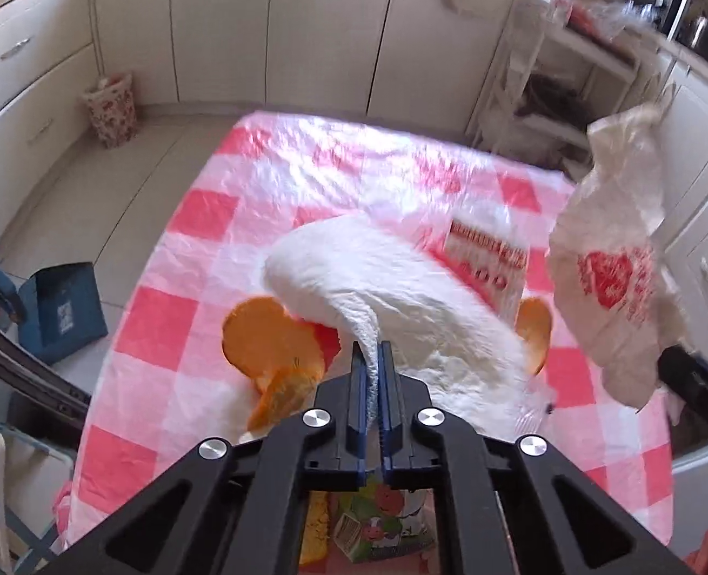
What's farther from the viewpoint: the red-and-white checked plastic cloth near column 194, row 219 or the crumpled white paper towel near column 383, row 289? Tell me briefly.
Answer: The red-and-white checked plastic cloth, by depth.
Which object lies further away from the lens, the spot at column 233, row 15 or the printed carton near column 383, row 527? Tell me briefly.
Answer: the spot at column 233, row 15
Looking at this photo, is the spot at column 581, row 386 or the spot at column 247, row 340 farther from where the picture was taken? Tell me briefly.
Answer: That would be the spot at column 581, row 386.
